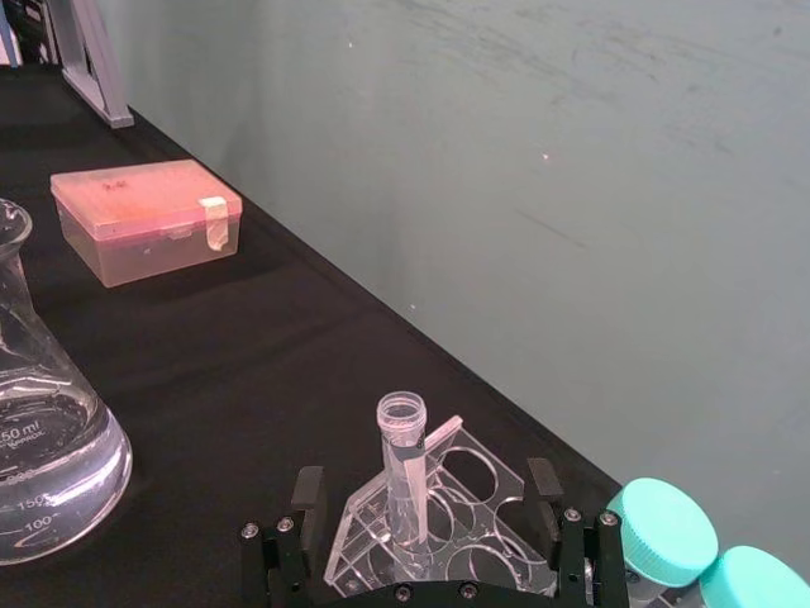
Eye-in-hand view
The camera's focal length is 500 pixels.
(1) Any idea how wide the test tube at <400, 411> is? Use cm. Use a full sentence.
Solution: The width across the test tube at <400, 411> works out to 1.5 centimetres.
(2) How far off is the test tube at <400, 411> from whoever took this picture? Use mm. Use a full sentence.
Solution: From where the picture was taken, the test tube at <400, 411> is about 193 millimetres away.
